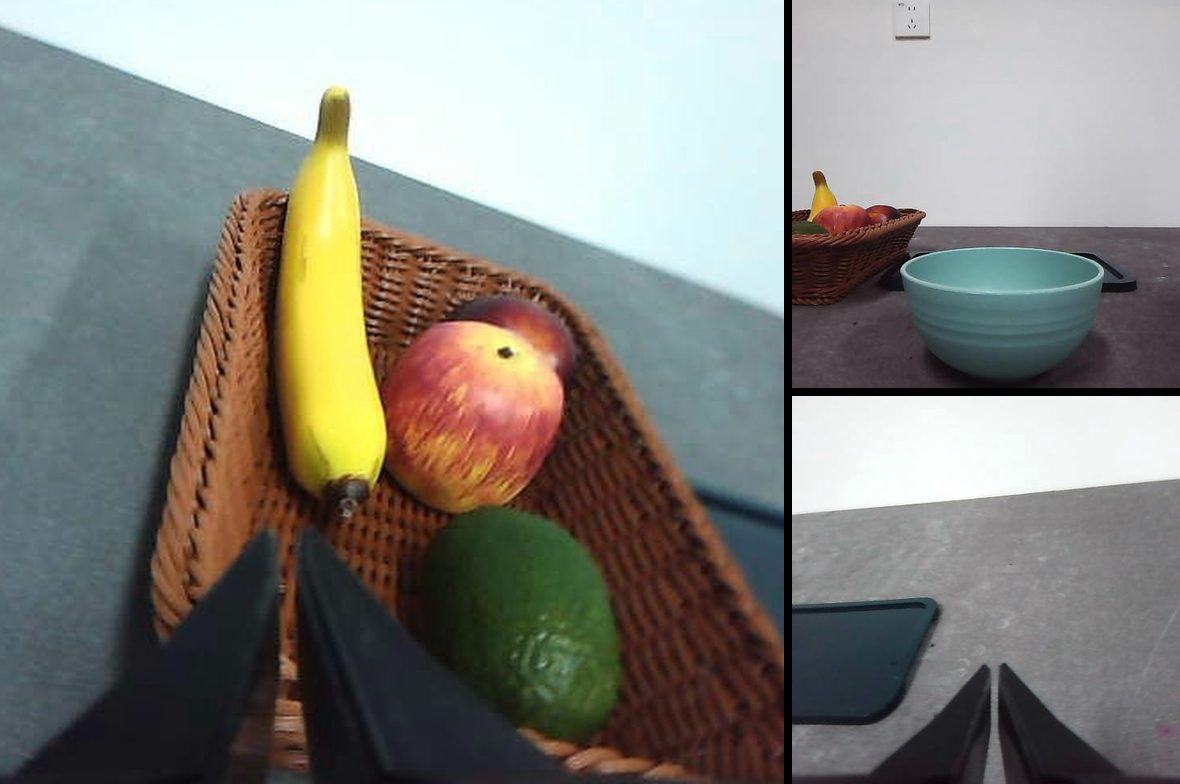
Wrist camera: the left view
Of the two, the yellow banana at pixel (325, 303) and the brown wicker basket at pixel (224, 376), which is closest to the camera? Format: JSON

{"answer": "brown wicker basket"}

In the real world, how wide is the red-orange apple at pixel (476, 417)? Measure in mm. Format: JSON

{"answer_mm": 75}

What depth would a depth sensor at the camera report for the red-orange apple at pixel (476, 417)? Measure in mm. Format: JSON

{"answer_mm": 297}

